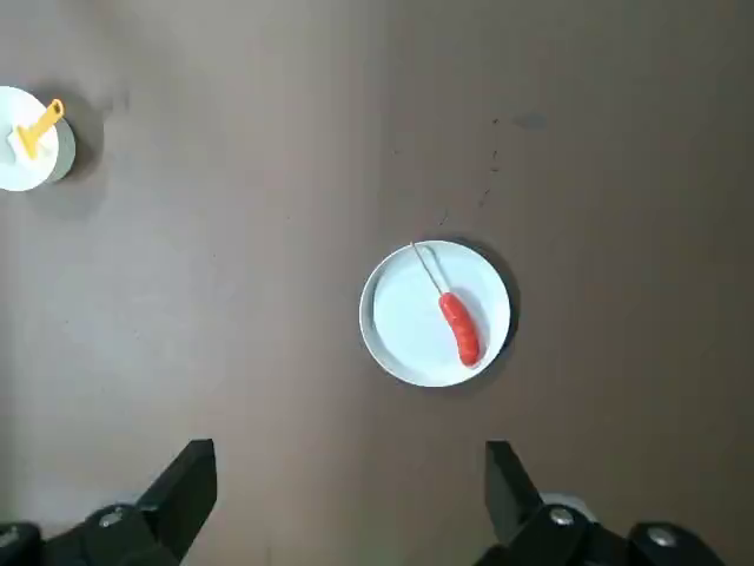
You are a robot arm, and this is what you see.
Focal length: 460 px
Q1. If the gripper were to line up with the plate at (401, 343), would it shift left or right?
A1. Right

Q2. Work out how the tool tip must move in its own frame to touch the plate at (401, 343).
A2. Right 36 mm, down 69 mm, forward 420 mm

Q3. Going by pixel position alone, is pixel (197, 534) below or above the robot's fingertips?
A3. Below

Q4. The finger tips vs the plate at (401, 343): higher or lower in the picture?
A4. Lower

